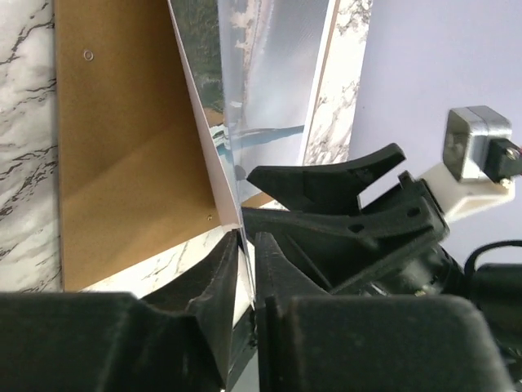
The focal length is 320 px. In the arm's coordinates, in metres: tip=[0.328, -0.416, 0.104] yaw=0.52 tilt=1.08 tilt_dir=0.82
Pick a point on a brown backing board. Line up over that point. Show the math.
Brown backing board: pixel (136, 198)
Going straight down, the gripper lands at: (130, 194)
Gap right in the picture ≈ 0.003 m
Gap up in the picture ≈ -0.004 m
Picture right, in the arm's axes = (cos(yaw), sin(yaw)) = (cos(0.52), sin(0.52)) = (0.868, 0.497)
Picture up, in the arm's axes = (-sin(yaw), cos(yaw)) = (-0.497, 0.868)
Move = gap right × picture right + gap up × picture up = 0.003 × (0.868, 0.497) + (-0.004) × (-0.497, 0.868) = (0.005, -0.002) m
Target = tip + move = (0.328, -0.416) + (0.005, -0.002) = (0.333, -0.418) m
Distance to move = √(0.005² + (-0.002)²) = 0.005 m
Lined up already (within 0.02 m)? 0.005 < 0.02, so yes
